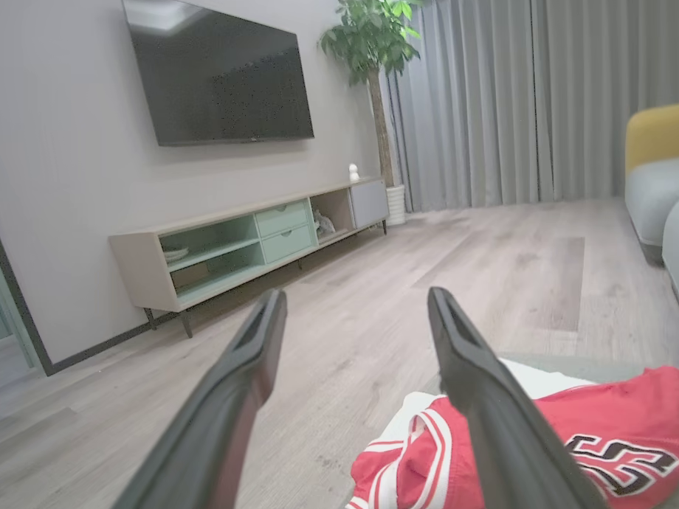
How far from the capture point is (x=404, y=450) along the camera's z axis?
289mm

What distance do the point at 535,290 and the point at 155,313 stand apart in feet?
5.98

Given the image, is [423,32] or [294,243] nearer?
[294,243]

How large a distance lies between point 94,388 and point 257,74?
193.5 centimetres

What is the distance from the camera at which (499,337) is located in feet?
3.85

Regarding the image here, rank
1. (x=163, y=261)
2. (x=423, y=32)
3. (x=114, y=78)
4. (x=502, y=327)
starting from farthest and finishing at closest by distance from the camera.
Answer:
(x=423, y=32) > (x=114, y=78) > (x=163, y=261) > (x=502, y=327)

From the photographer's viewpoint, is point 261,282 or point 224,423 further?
point 261,282

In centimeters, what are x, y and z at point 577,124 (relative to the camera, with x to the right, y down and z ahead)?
(203.8, -112.0, 301.1)

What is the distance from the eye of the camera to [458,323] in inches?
3.64

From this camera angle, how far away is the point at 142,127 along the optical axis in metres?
1.84

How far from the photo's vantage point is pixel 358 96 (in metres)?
3.38

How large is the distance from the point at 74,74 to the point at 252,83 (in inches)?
37.53

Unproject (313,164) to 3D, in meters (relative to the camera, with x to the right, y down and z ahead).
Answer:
(-0.201, -0.700, 2.869)

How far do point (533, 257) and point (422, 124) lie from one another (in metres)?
2.34

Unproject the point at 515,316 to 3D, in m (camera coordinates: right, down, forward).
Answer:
(0.649, 0.227, 1.291)

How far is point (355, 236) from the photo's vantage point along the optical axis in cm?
326.8

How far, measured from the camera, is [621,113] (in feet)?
9.26

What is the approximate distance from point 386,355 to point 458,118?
3.05m

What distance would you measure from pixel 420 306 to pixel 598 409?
127.5 cm

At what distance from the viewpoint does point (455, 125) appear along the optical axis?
11.719 ft

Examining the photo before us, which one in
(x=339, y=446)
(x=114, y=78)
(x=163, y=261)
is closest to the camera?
(x=339, y=446)

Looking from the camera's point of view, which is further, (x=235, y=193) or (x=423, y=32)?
(x=423, y=32)

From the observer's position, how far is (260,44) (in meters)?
2.33
